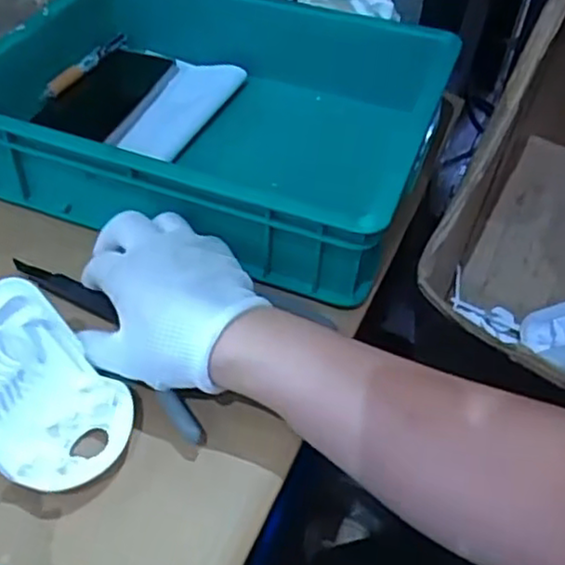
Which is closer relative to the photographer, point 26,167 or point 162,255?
point 162,255

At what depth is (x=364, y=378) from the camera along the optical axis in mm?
367

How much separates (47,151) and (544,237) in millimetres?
565

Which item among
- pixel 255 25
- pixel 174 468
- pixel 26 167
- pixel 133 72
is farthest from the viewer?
pixel 133 72

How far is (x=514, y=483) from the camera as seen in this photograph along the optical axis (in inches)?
13.88

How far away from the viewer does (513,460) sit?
1.162 ft

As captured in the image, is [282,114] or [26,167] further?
[282,114]

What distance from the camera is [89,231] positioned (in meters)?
0.50

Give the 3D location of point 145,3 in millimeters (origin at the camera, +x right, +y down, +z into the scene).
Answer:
(-123, -251, 615)

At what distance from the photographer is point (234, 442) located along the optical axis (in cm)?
40.3

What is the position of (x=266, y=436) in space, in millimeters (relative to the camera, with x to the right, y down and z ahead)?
(-9, 87, 403)

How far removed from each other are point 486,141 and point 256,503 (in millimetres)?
349

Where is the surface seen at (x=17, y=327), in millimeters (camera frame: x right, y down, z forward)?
(-143, 24, 374)

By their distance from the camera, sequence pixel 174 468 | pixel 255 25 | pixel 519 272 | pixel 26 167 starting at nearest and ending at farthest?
pixel 174 468 < pixel 26 167 < pixel 255 25 < pixel 519 272

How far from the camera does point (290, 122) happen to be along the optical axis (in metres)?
0.61

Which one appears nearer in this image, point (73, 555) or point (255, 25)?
point (73, 555)

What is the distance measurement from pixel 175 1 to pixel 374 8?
17.6cm

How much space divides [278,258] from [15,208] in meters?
0.20

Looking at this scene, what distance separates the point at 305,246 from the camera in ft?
1.49

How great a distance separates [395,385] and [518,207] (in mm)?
507

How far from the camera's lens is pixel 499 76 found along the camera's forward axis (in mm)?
1332

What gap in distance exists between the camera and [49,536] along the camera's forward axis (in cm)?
35.5

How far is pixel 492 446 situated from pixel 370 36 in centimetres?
37.4
